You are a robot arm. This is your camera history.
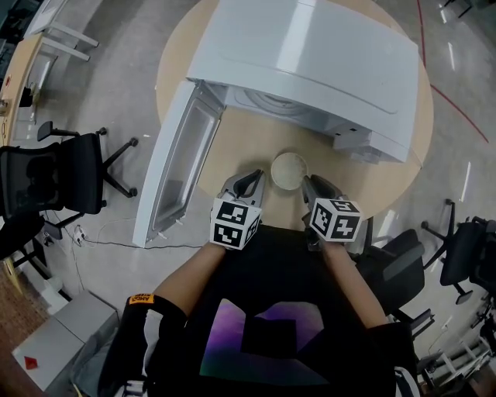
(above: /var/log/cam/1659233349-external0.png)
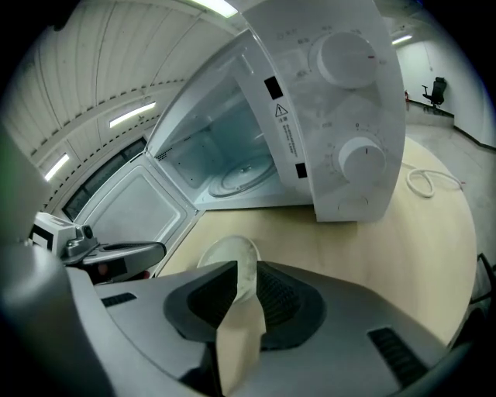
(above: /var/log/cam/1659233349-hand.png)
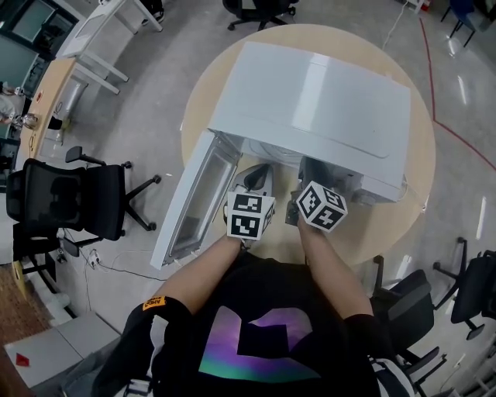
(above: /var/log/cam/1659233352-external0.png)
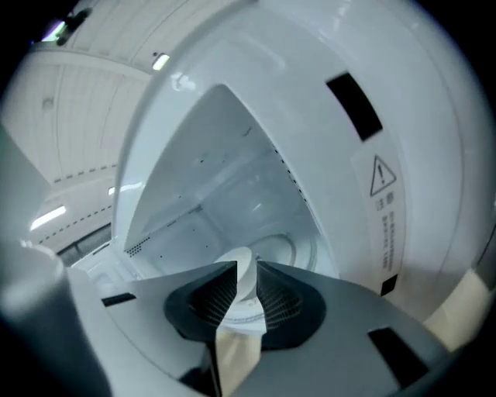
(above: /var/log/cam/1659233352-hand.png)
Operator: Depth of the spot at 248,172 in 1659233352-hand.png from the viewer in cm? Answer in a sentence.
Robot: It's 31.4 cm away.
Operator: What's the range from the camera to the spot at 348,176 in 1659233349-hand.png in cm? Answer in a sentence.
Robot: It's roughly 8.6 cm from the lens.
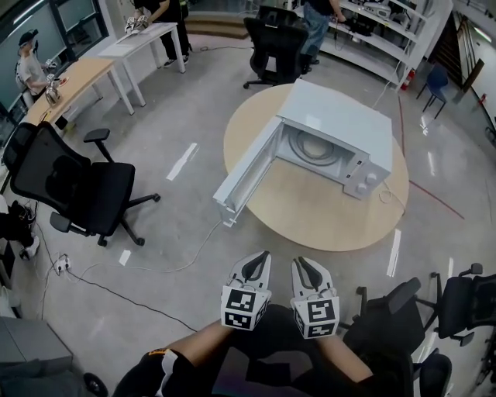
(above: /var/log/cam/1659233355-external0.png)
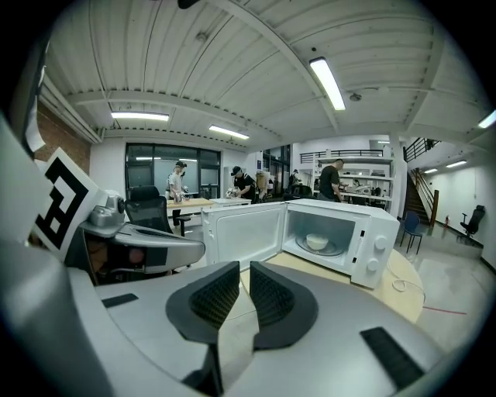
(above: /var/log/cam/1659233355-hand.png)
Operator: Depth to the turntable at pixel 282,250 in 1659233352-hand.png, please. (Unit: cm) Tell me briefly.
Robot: Somewhere near 21.3 cm.
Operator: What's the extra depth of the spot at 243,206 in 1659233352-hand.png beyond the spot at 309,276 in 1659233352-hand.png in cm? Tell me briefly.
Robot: 29.0 cm farther.
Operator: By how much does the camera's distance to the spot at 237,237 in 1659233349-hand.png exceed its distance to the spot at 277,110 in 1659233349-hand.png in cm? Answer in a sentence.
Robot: The spot at 237,237 in 1659233349-hand.png is farther by 6.5 cm.
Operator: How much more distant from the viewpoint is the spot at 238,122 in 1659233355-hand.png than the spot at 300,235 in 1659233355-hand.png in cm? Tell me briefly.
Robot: by 210.9 cm
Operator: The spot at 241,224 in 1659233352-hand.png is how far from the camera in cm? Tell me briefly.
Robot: Maybe 37.8 cm.
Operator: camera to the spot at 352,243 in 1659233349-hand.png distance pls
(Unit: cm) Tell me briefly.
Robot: 12.3 cm.
